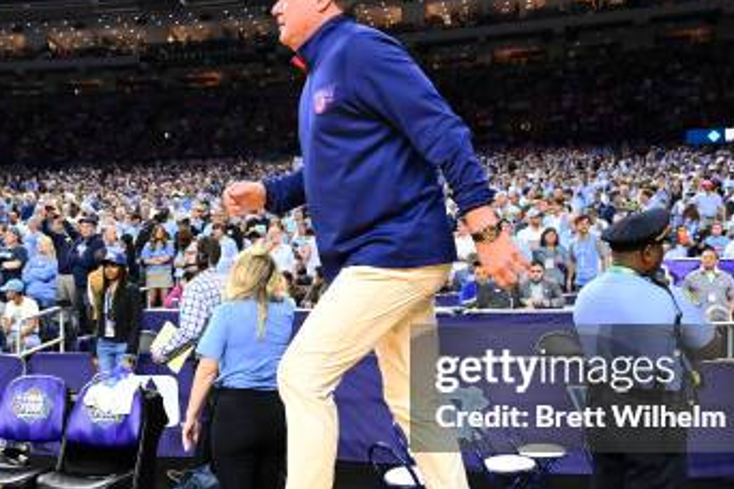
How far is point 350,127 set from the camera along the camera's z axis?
7.35ft

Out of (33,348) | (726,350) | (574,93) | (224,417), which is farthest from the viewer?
(574,93)

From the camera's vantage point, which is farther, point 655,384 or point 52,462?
point 52,462

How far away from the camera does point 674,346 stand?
13.8ft

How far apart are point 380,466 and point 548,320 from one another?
78.8 inches

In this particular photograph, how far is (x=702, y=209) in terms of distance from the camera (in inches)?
578

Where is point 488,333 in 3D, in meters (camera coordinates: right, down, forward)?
(0.90, 0.67, 6.45)

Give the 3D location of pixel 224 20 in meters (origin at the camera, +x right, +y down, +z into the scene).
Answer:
(-7.20, -11.28, 41.68)

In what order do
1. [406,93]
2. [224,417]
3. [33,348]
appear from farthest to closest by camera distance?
[33,348], [224,417], [406,93]

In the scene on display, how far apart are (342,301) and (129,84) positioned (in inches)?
1660

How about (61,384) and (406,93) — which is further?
(61,384)

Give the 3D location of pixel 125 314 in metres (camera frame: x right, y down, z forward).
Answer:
(-2.22, 0.64, 7.52)

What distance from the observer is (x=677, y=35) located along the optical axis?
3687 centimetres

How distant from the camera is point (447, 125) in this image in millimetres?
2127

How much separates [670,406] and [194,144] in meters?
36.5

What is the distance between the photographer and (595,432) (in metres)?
4.26

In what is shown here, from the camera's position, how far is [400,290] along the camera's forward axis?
2.24 m

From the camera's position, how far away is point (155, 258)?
10.9m

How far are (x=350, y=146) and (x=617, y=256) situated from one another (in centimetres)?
244

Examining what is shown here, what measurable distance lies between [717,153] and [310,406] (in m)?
28.7

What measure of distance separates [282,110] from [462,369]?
3446 centimetres

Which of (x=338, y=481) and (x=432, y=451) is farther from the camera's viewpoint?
(x=338, y=481)

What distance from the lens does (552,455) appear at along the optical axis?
5.52 metres
